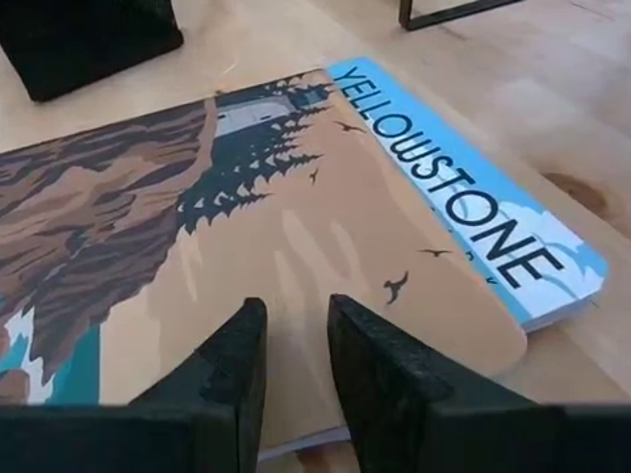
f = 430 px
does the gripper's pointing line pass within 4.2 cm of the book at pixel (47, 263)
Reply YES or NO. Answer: NO
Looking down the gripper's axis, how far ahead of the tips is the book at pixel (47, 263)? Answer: 1.4 in
